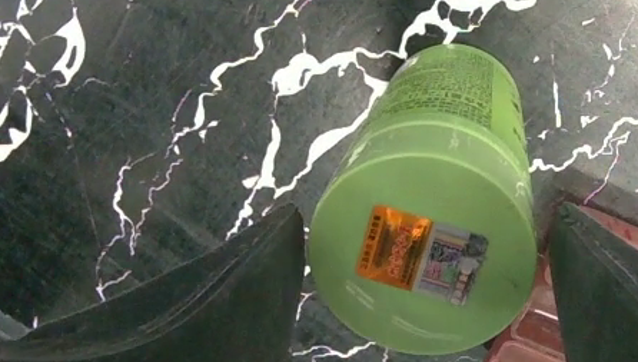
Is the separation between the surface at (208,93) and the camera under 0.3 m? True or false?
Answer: true
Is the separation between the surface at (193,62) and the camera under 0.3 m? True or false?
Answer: true
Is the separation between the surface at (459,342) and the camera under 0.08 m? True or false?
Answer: false
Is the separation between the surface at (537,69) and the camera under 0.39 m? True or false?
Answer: true
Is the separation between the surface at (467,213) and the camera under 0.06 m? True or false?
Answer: false
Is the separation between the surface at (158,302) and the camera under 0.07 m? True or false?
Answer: false
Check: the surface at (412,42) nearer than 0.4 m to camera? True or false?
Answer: true
